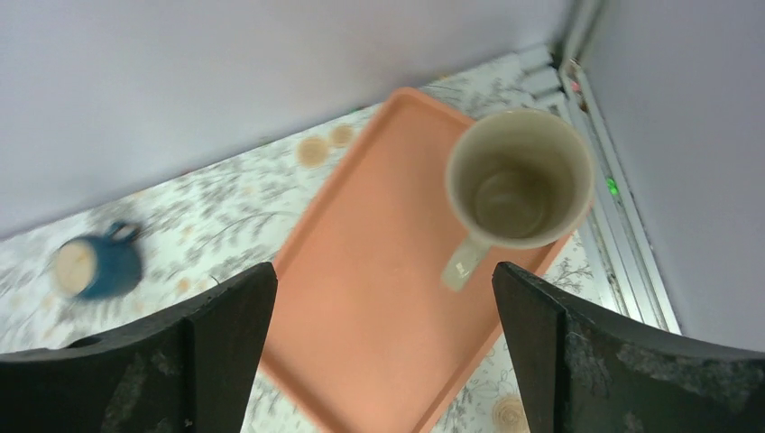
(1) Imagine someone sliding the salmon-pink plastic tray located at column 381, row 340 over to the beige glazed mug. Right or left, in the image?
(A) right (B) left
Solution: (A)
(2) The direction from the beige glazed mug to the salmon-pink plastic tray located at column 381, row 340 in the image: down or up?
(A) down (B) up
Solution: (A)
